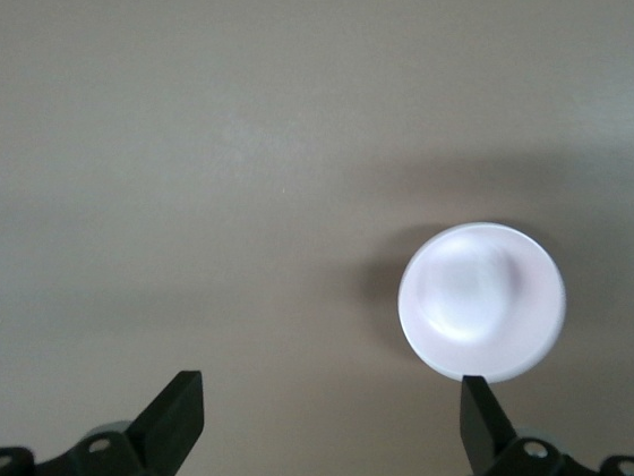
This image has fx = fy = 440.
**Question:** Please say distance from gripper finger tip until the white bowl at [481, 290].
**Answer:** About 21.9 centimeters

